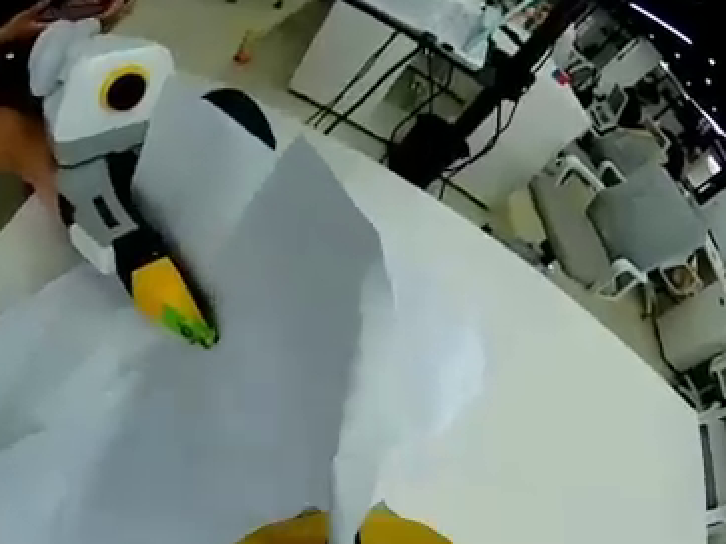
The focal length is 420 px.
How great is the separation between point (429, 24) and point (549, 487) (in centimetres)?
56.1

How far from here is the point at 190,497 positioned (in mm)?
202

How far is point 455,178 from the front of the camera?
2.087m

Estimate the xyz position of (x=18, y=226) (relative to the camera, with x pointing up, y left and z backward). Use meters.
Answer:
(0.043, 0.247, -0.229)

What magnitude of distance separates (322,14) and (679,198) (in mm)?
2639

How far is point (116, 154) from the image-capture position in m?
0.209

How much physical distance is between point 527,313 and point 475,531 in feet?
0.892

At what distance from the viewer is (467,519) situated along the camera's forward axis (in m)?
0.290

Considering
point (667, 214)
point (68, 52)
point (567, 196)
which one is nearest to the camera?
point (68, 52)

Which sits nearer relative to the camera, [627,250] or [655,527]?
[655,527]

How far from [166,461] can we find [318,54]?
1861mm

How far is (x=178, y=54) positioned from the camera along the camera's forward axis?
1718mm

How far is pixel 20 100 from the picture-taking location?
20.5cm

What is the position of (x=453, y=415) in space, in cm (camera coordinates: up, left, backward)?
(-12.1, -7.9, -33.8)

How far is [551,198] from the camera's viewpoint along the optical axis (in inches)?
68.46

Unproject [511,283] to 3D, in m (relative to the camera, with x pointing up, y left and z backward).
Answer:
(-0.011, -0.182, -0.492)

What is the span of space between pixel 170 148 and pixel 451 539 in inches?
12.88

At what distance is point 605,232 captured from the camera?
180.1cm

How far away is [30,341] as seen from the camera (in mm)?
199

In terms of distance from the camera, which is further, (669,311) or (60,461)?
(669,311)

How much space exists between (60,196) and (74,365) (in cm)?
10.4

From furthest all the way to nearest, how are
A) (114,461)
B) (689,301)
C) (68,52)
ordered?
(689,301), (114,461), (68,52)
